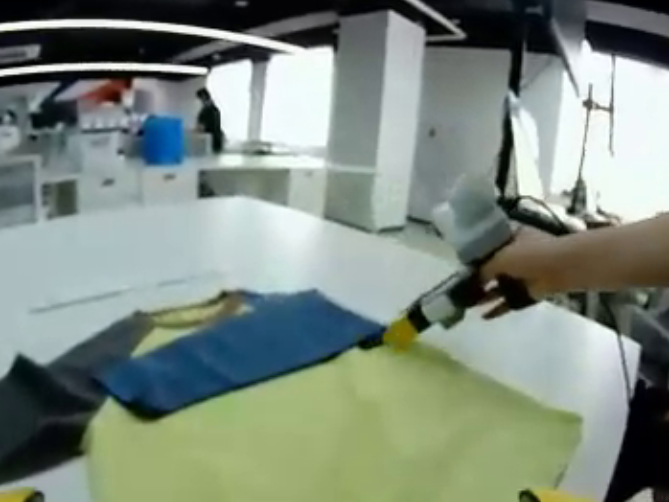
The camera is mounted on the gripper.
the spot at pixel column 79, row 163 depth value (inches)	80.3
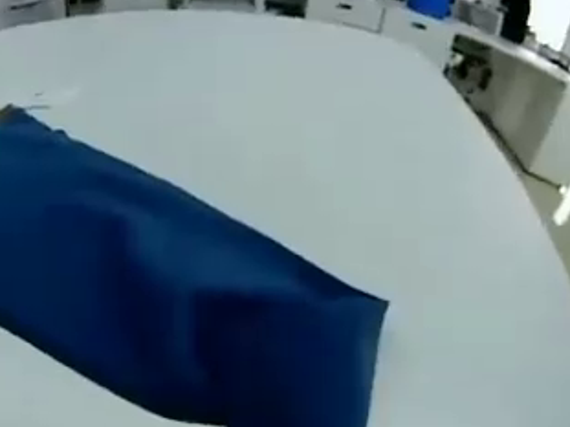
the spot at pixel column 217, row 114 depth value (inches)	12.7
